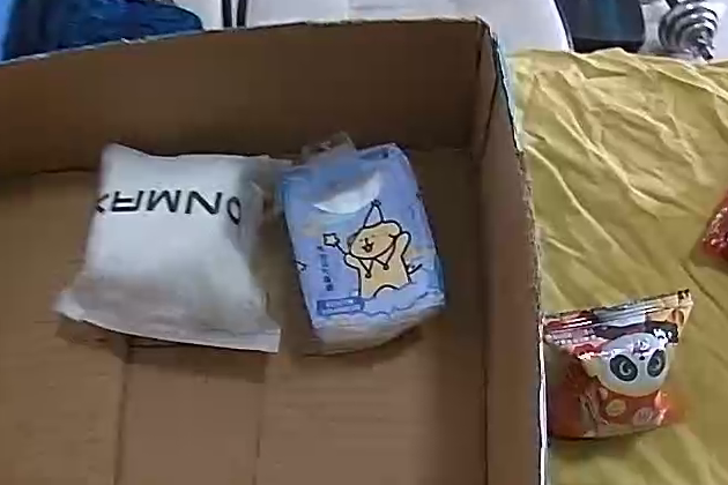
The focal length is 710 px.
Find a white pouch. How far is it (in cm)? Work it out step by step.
Location: (173, 234)
Edges: (166, 340), (182, 156)
Apparent size = √((182 − 166)² + (340 − 156)²) = 185 px
Physical size ≈ 9.8 cm
Distance from the camera = focal length × physical size ÷ apparent size = 710 × 9.8 ÷ 185 = 37.6 cm
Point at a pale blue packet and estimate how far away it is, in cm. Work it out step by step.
Location: (353, 208)
Edges: (295, 261), (430, 227)
Apparent size = √((430 − 295)² + (261 − 227)²) = 139 px
Physical size ≈ 7.1 cm
Distance from the camera = focal length × physical size ÷ apparent size = 710 × 7.1 ÷ 139 = 36.3 cm
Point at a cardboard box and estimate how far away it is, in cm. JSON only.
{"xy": [392, 463], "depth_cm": 35.5}
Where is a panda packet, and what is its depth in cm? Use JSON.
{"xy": [609, 353], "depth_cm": 31.3}
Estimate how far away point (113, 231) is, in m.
0.360
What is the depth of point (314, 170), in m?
0.372
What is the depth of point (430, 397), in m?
0.362
